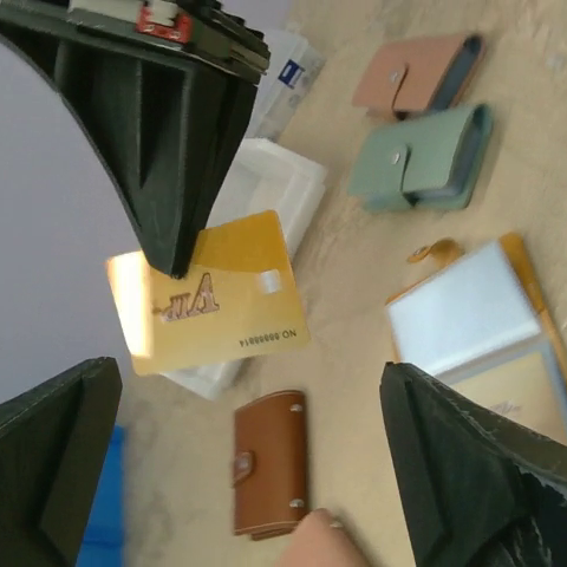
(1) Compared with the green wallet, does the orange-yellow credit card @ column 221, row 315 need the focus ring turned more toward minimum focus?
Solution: Yes
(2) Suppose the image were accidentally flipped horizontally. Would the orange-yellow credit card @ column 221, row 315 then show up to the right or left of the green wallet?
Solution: Right
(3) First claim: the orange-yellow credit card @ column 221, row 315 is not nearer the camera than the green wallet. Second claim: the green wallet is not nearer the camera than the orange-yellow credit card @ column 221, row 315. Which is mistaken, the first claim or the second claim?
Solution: The first claim
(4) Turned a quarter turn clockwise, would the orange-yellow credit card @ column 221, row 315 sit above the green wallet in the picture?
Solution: Yes
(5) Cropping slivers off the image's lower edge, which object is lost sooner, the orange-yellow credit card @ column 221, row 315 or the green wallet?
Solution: The orange-yellow credit card
